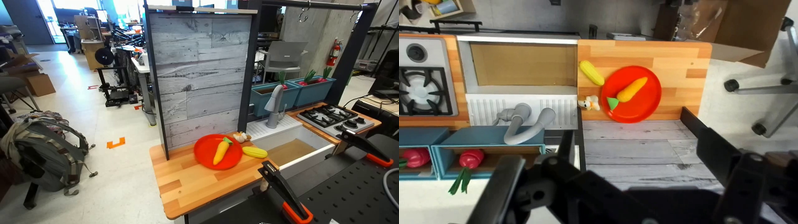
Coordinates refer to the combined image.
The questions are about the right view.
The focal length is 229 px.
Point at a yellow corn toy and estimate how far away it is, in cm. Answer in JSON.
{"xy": [591, 72], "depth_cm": 64.5}
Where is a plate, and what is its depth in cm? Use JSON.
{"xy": [643, 106], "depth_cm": 71.8}
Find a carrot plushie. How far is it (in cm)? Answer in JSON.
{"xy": [632, 89], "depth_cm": 68.5}
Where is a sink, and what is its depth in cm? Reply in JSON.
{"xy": [523, 89], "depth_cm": 71.8}
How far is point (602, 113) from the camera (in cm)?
72.3
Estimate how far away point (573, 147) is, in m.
0.141
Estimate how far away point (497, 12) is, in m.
1.025
